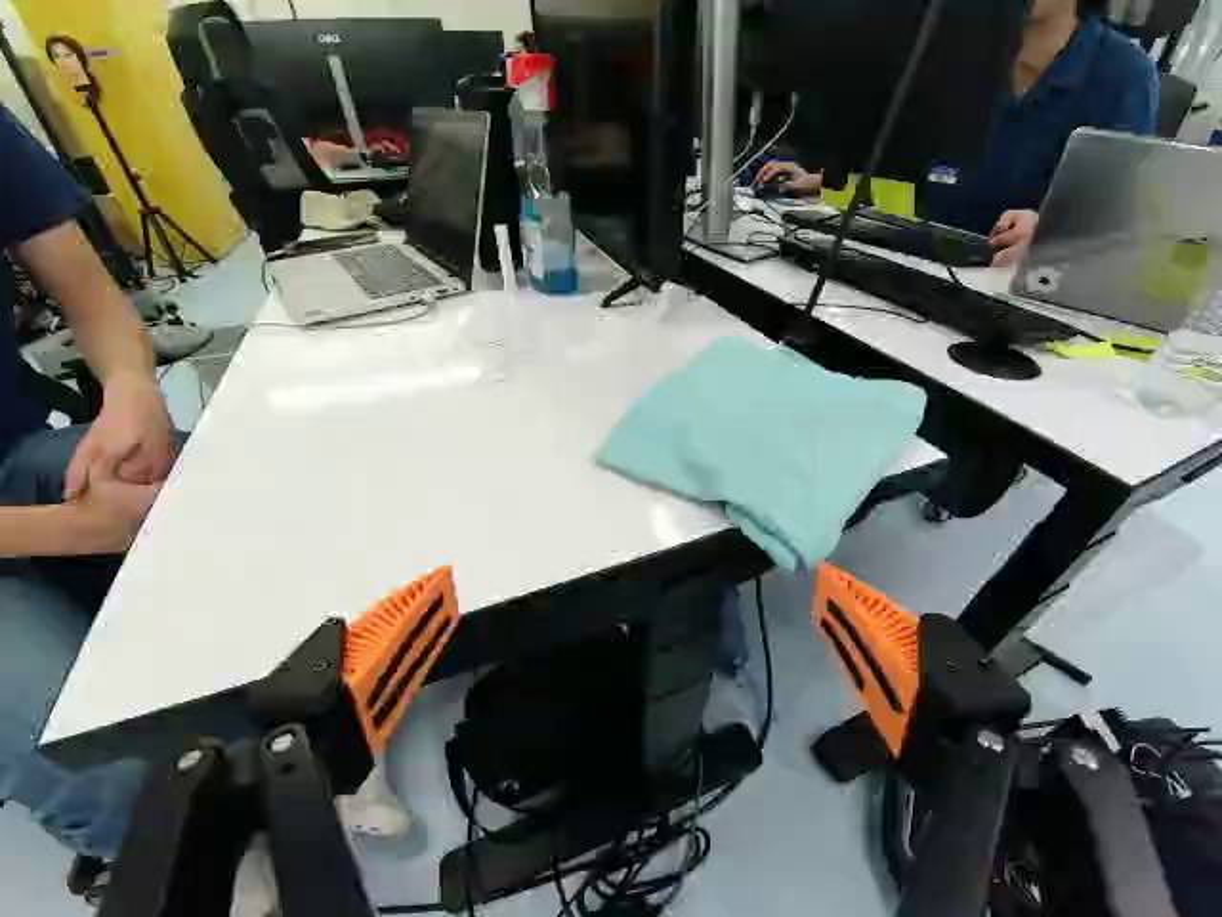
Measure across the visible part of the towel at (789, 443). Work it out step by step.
Physical span: about 21.2 cm
Opposite edges: (669, 374), (869, 489)
Apparent span = sqrt((869 - 669)^2 + (489 - 374)^2) = 231 px
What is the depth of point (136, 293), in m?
2.47
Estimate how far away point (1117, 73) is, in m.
0.71
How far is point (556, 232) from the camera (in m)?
0.63
